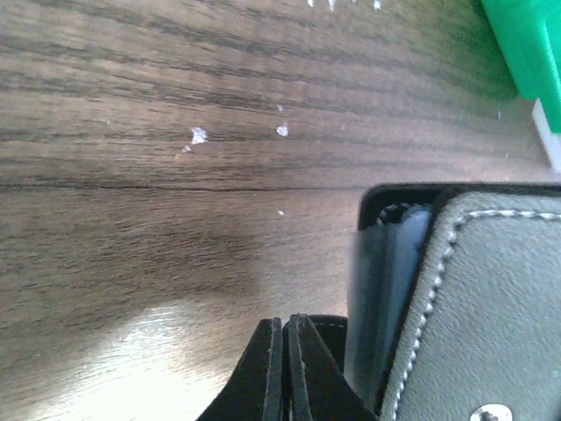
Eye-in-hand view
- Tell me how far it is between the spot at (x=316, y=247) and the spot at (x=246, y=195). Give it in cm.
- 4.2 cm.
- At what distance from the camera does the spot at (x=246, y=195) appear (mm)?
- 119 mm.
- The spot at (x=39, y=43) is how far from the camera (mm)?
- 78 mm.
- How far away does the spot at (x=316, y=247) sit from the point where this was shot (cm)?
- 14.5 cm.
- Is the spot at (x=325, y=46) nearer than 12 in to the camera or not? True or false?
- True.
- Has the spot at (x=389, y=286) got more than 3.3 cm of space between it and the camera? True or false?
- True.
